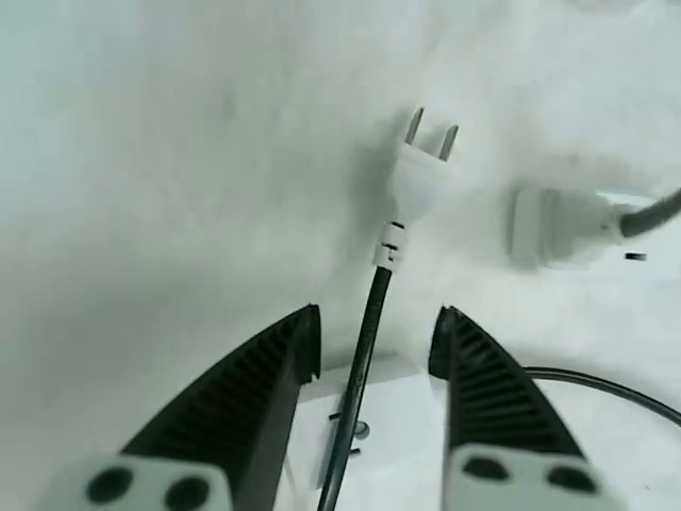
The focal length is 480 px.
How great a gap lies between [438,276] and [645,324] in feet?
0.250

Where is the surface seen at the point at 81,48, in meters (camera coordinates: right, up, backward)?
(-0.081, 0.063, -0.146)

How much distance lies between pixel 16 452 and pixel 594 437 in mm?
194

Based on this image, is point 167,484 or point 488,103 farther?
point 488,103

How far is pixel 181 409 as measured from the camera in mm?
92

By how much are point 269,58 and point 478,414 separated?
0.121 metres

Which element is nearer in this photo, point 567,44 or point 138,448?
point 138,448

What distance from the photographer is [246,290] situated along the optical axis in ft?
0.510

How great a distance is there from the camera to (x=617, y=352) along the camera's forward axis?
0.553ft

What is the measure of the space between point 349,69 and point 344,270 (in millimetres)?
64

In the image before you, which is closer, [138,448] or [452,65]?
[138,448]

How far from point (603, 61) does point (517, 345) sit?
0.100 m

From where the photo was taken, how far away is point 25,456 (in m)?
0.154

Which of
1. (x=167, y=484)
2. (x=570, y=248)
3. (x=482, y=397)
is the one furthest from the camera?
(x=570, y=248)

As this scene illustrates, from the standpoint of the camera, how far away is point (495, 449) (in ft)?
0.259

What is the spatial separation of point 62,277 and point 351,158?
0.098m

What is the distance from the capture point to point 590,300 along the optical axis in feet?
0.545

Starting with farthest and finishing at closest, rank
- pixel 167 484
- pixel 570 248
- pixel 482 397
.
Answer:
pixel 570 248, pixel 482 397, pixel 167 484

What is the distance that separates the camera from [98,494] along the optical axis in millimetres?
70

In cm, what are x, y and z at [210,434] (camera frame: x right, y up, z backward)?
(-2.5, -3.2, -8.7)

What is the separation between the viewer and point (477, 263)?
161mm

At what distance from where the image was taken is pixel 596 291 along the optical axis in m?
0.165

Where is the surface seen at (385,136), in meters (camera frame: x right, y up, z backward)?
(0.012, 0.039, -0.156)
